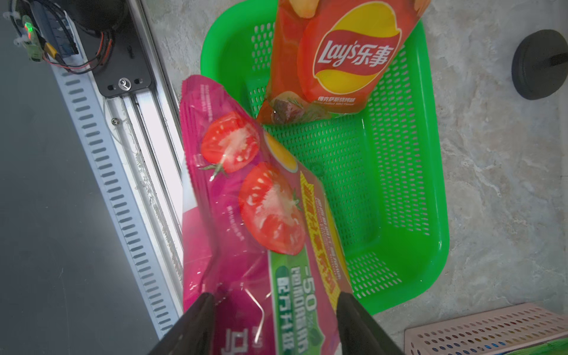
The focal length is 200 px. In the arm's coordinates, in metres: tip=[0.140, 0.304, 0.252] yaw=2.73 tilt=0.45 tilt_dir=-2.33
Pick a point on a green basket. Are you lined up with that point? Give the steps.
Green basket: at (371, 153)
Where the gripper would land: (276, 301)
Gap right in the picture: about 0.198 m
Gap up in the picture: about 0.096 m
Picture right, in the arm's axes = (cos(yaw), sin(yaw)) = (cos(2.73), sin(2.73)) = (-0.916, 0.400)
Picture up, in the arm's axes = (-sin(yaw), cos(yaw)) = (-0.400, -0.916)
Move = gap right * picture right + gap up * picture up = 0.198 * (-0.916, 0.400) + 0.096 * (-0.400, -0.916) = (-0.220, -0.009) m
New position = tip + move = (0.140, 0.304) + (-0.220, -0.009) = (-0.080, 0.295) m
Distance to move = sqrt((-0.220)^2 + (-0.009)^2) = 0.220 m
Lined up (within 0.02 m)? 0.220 >= 0.02, so no
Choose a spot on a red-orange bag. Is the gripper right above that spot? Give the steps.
Red-orange bag: at (334, 49)
Where the gripper would land: (276, 301)
Gap right in the picture: about 0.072 m
Gap up in the picture: about 0.172 m
Picture right, in the arm's axes = (cos(yaw), sin(yaw)) = (cos(2.73), sin(2.73)) = (-0.916, 0.400)
Picture up, in the arm's axes = (-sin(yaw), cos(yaw)) = (-0.400, -0.916)
Move = gap right * picture right + gap up * picture up = 0.072 * (-0.916, 0.400) + 0.172 * (-0.400, -0.916) = (-0.135, -0.129) m
New position = tip + move = (0.140, 0.304) + (-0.135, -0.129) = (0.005, 0.175) m
Distance to move = sqrt((-0.135)^2 + (-0.129)^2) = 0.187 m
Lined up (within 0.02 m)? 0.187 >= 0.02, so no
